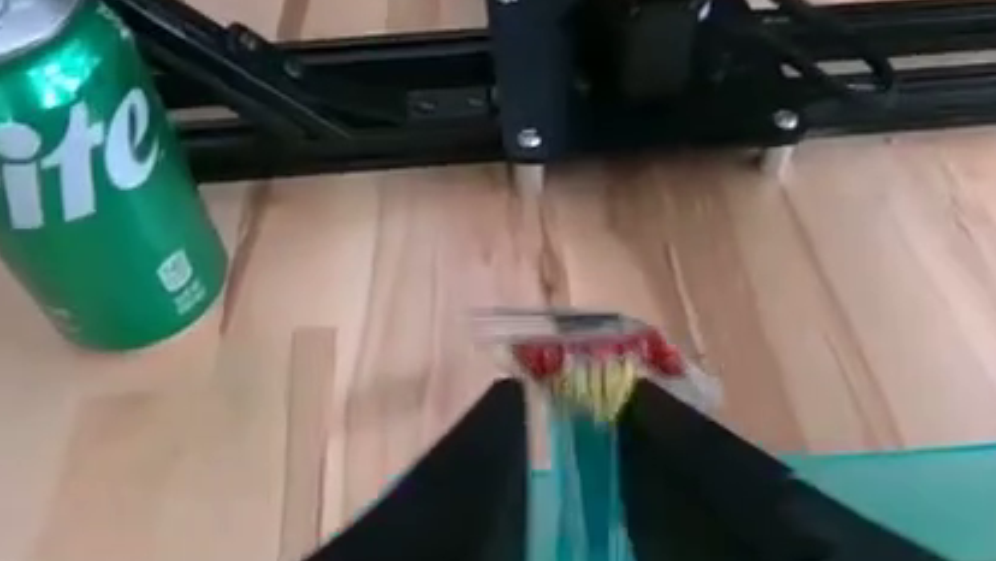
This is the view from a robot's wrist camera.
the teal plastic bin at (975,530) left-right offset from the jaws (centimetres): right 10.2
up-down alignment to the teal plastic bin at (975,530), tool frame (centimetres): down 6.7
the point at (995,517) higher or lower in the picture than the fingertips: lower
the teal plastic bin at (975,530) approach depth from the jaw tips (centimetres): 5.8
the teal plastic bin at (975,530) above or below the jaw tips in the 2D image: below
